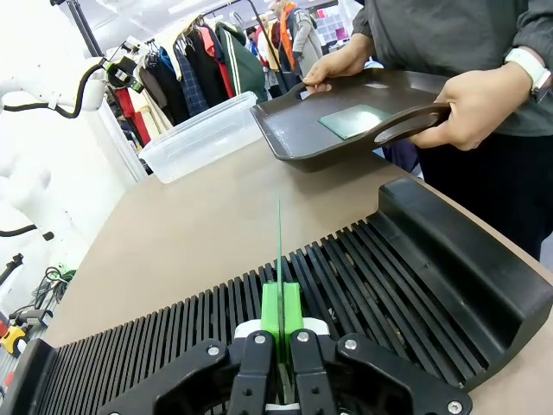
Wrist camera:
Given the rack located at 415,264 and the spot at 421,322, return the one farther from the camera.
The rack located at 415,264 is more distant.
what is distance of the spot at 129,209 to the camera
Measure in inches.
Close to 27.9 inches.
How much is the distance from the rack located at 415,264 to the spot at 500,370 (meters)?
Close to 0.099 meters.
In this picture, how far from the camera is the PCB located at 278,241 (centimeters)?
Depth: 32.7 centimeters.
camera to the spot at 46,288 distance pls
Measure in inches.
It's 30.5 inches away.
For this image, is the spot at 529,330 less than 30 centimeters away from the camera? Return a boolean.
true
